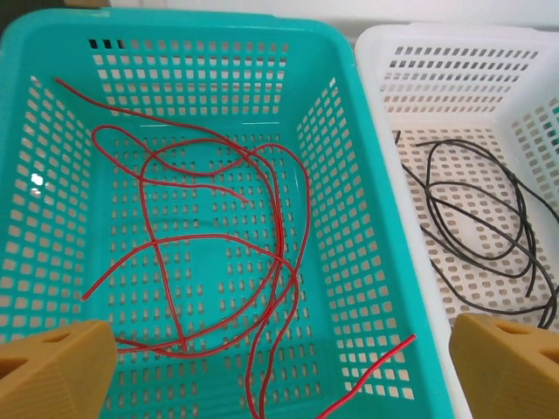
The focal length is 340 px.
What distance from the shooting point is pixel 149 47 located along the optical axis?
0.282 m

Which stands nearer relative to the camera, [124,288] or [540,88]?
[124,288]

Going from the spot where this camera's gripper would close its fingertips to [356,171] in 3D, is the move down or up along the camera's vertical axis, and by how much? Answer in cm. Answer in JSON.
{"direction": "up", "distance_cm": 6.2}

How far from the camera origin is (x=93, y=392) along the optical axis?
85 millimetres

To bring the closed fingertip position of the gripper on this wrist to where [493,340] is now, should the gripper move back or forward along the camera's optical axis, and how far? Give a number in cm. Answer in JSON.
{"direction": "back", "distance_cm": 1.8}

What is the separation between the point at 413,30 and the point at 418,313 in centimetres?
25.6

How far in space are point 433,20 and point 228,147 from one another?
0.337 metres

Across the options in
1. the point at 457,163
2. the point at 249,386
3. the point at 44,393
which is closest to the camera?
the point at 44,393

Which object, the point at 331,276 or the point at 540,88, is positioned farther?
the point at 540,88

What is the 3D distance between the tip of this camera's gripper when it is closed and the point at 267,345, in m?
0.208

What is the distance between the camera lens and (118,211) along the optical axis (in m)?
0.306

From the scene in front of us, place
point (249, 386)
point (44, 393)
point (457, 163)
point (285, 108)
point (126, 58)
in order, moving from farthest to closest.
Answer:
point (457, 163) > point (285, 108) > point (126, 58) > point (249, 386) > point (44, 393)

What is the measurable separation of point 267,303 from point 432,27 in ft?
0.980

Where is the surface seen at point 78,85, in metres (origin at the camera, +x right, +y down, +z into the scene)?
(-0.170, -0.105, 0.290)

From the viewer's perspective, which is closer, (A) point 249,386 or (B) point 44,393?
(B) point 44,393

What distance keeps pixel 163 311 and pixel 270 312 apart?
0.089 metres

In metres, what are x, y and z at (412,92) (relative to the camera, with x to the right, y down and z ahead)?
(0.149, -0.125, 0.369)

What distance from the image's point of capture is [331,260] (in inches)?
11.58

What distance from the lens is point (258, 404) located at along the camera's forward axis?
0.862 ft

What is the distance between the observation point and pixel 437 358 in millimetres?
202

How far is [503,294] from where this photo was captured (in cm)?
33.4

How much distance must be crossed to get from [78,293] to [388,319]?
0.234 m

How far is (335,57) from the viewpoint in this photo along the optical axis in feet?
0.960

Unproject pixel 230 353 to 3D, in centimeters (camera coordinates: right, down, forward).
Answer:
(-3.8, 12.0, 27.8)

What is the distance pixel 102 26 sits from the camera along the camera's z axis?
26.3 centimetres

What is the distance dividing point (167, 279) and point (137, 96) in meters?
0.171

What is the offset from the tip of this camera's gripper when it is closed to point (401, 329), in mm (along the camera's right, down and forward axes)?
(79, 44, 122)
